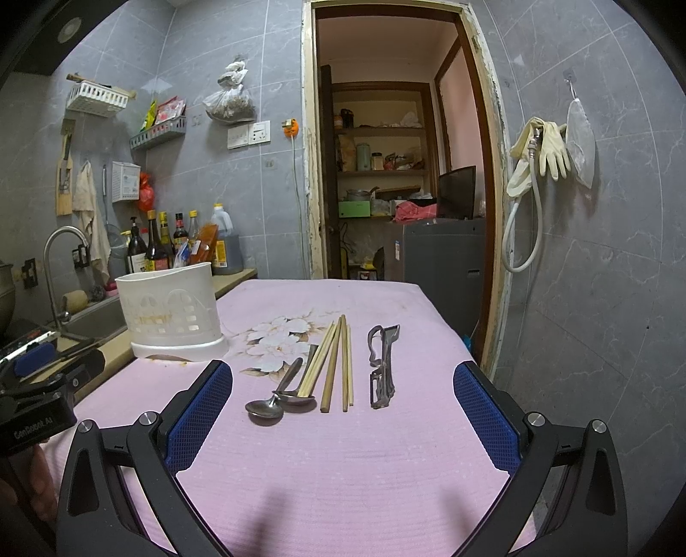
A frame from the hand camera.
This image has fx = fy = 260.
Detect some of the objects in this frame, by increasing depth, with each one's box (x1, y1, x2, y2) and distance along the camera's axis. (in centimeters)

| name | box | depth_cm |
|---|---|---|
| metal spoon | [245, 358, 303, 419] | 23.5 |
| wooden chopstick | [320, 316, 343, 413] | 24.3 |
| metal spoon | [273, 344, 318, 406] | 24.9 |
| metal peeler | [367, 324, 400, 409] | 26.7 |
| wooden chopstick | [298, 322, 335, 397] | 27.0 |
| white plastic basket | [116, 262, 229, 361] | 31.0 |
| glass sauce bottle | [145, 210, 169, 271] | 75.1 |
| large plastic jug | [211, 203, 244, 275] | 84.6 |
| gray washing machine | [384, 219, 486, 335] | 126.1 |
| black monitor | [437, 166, 476, 219] | 136.1 |

